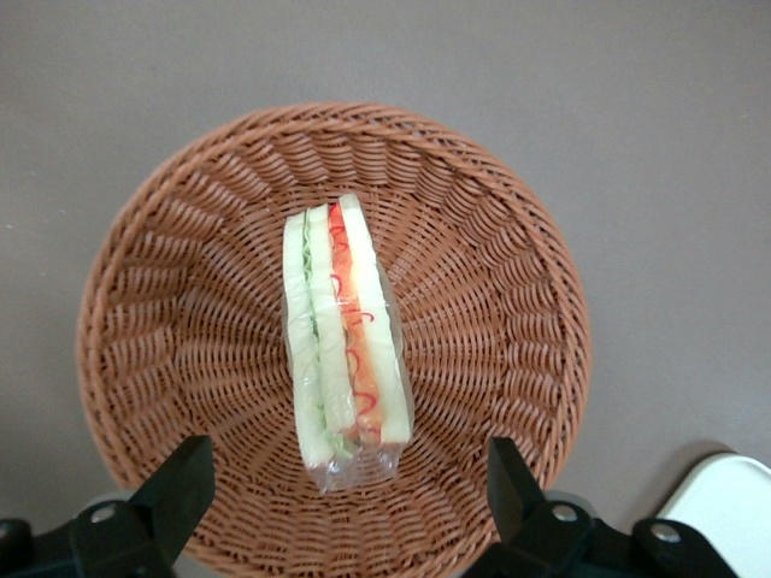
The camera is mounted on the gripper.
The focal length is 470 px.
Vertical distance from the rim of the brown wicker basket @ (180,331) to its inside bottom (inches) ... 1.8
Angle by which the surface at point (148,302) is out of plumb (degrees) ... 33
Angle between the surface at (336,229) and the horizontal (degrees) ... 42
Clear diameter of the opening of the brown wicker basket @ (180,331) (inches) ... 10.5
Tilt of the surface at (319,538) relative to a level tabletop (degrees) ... 53
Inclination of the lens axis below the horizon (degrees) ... 84
